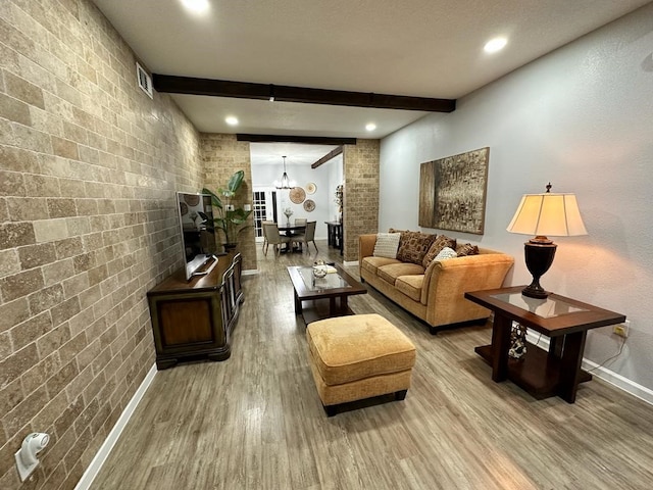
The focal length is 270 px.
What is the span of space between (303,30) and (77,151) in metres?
1.69

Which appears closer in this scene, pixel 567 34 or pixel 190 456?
pixel 190 456

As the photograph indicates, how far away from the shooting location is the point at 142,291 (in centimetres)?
208

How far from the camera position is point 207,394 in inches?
77.3

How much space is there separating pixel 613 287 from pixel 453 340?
50.3 inches

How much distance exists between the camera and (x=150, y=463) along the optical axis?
4.73ft

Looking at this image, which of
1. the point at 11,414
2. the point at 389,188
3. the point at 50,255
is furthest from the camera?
the point at 389,188

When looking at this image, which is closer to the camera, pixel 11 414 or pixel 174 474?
pixel 11 414

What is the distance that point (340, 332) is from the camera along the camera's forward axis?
73.2 inches

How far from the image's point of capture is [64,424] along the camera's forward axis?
1.22 metres

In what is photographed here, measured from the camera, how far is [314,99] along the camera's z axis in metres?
3.05

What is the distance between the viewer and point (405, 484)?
1314 mm

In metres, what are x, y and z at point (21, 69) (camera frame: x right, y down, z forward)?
(-1.28, -0.74, 1.11)

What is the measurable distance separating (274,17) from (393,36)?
2.95 ft

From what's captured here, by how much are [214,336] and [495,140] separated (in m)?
3.50

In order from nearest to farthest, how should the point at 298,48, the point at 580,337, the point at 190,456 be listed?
the point at 190,456 → the point at 580,337 → the point at 298,48

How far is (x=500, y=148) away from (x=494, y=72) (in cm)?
74

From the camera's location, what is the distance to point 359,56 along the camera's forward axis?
7.69 feet

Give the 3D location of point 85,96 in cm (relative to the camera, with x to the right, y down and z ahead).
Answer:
(-139, -85, 153)

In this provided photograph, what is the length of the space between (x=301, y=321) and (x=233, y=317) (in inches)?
30.4

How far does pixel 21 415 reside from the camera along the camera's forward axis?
39.8 inches

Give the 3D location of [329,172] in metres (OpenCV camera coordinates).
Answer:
(0.09, -2.55, 9.27)

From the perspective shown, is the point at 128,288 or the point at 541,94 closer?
the point at 128,288
